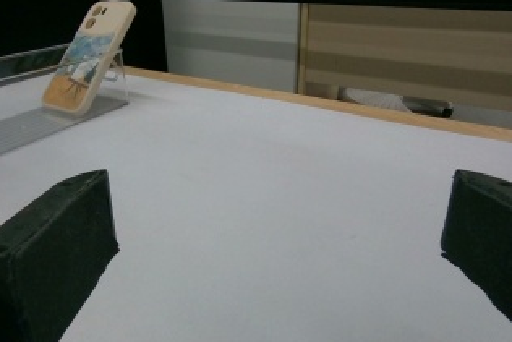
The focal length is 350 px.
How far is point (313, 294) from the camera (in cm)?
20.1
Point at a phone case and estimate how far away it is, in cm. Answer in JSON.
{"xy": [68, 98], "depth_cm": 43.2}
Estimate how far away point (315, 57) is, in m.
1.510
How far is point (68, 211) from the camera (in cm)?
7.4
